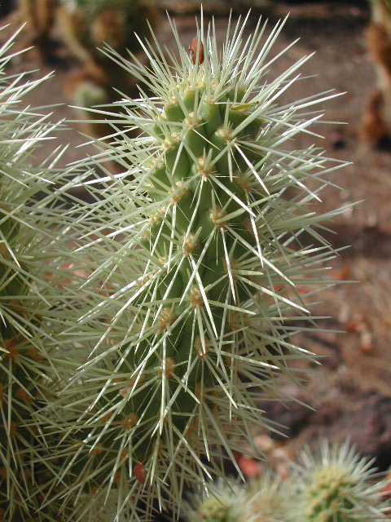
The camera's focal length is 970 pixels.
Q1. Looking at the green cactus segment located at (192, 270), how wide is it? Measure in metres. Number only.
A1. 0.079

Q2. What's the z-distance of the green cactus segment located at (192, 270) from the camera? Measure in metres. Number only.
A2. 0.306

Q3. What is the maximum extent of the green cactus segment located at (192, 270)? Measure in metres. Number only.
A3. 0.160

